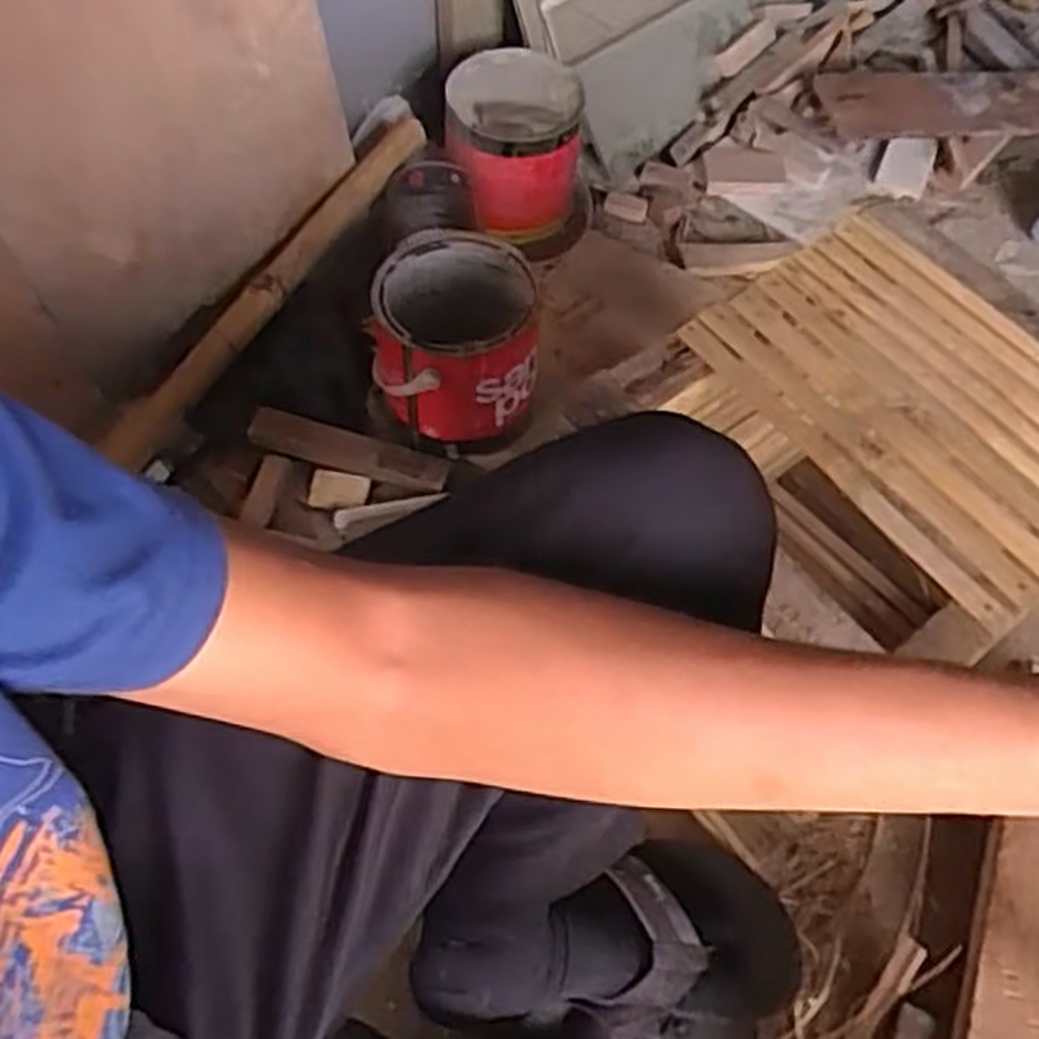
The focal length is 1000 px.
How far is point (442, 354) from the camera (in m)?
0.886
